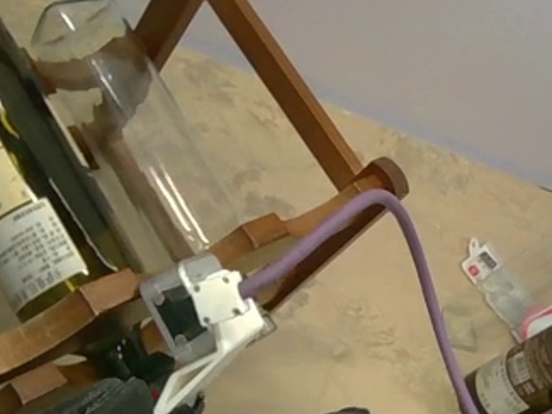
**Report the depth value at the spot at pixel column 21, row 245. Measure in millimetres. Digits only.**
411

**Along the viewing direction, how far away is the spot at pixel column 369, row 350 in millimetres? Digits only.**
736

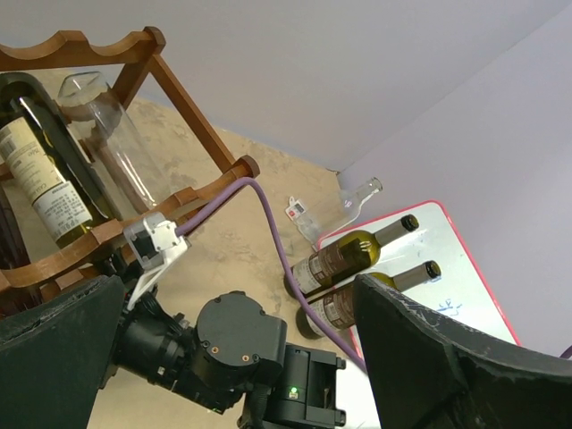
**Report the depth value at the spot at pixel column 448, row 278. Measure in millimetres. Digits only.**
832

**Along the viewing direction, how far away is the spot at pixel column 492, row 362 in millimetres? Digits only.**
70

